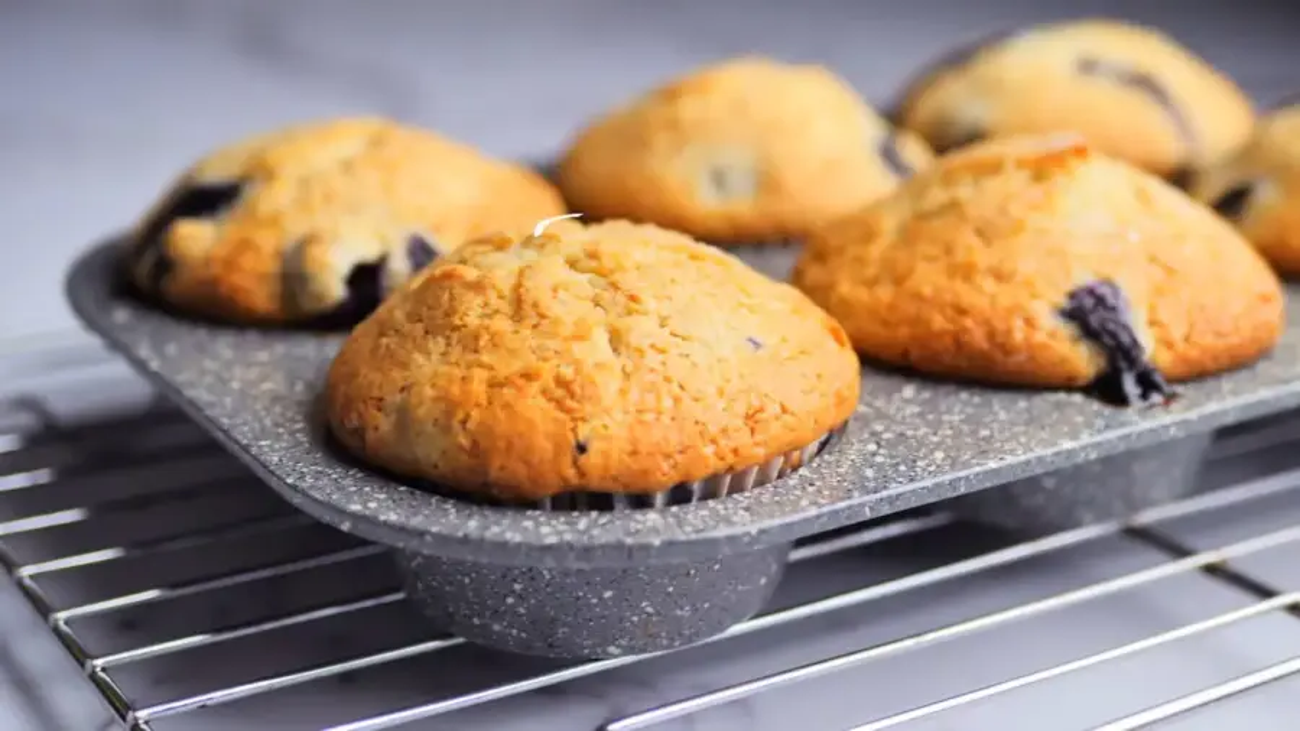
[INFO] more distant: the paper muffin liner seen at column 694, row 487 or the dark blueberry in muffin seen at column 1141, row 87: The dark blueberry in muffin.
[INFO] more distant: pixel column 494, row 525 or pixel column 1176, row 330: Pixel column 1176, row 330.
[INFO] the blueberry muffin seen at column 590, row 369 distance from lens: 13.8 inches.
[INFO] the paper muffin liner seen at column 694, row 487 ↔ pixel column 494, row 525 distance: 1.2 inches.
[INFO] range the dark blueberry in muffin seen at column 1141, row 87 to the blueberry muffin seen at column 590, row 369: 8.0 inches.
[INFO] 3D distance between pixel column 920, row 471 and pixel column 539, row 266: 2.5 inches.
